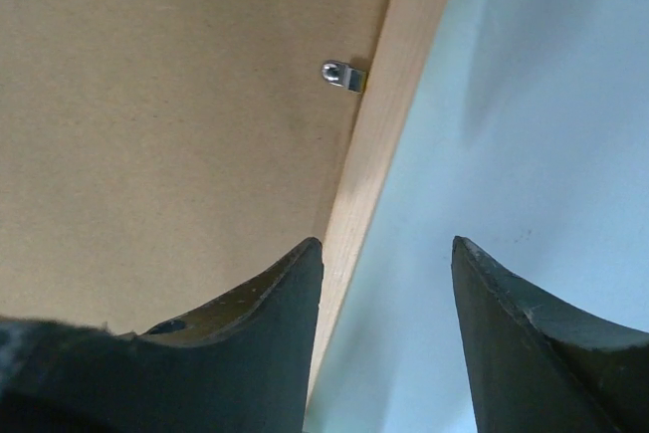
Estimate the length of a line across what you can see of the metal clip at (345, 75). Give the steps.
Actual size ≈ 1.6 cm
Edge pixels: (321, 67), (364, 83)
Size in pixels = √((364 - 321)² + (83 - 67)²) = 46 px
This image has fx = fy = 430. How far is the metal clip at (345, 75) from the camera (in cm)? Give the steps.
Depth = focal length × actual size / size in pixels = 430 × 1.6 / 46 = 15.0 cm
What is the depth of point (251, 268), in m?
0.197
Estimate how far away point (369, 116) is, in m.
0.149
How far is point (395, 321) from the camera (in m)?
0.213
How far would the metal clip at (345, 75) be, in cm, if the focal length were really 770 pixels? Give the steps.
Depth = focal length × actual size / size in pixels = 770 × 1.6 / 46 = 26.8 cm
